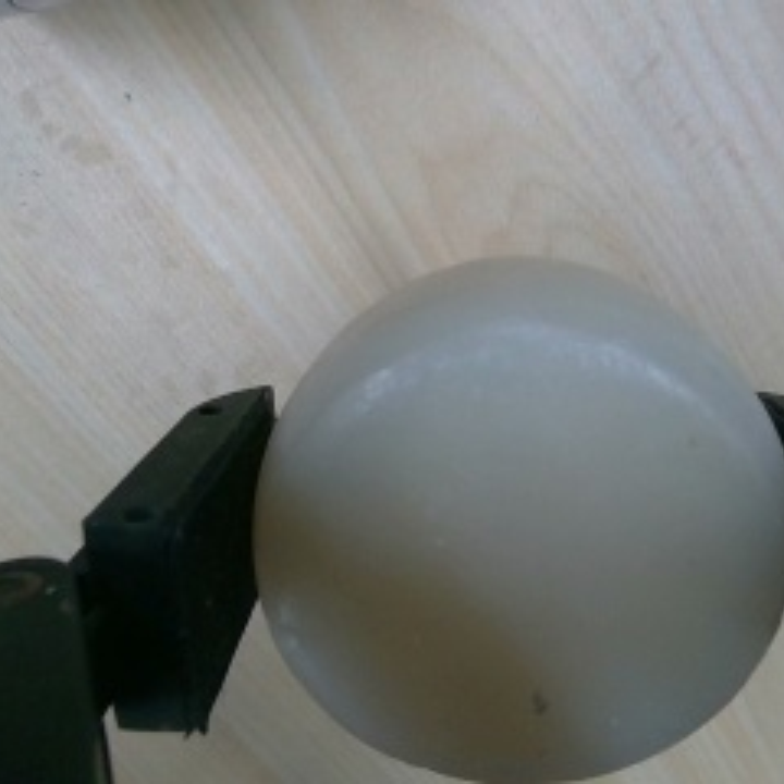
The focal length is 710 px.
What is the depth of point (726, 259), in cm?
17.0
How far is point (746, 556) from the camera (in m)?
0.074
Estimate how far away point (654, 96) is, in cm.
15.8
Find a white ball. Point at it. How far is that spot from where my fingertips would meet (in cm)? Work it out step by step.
Where the fingertips would meet: pixel (505, 432), depth ≈ 11.2 cm
White ball: pixel (524, 524), depth ≈ 7.2 cm
Forward = object depth − fingertip depth = 7.2 − 11.2 = -4.0 cm
Right of the fingertips ≈ -0.1 cm
Down from the fingertips ≈ 0.7 cm
Straight-line distance = √(forward² + right² + down²) = √((-4.0)² + (-0.1)² + 0.7²) = 4.1 cm
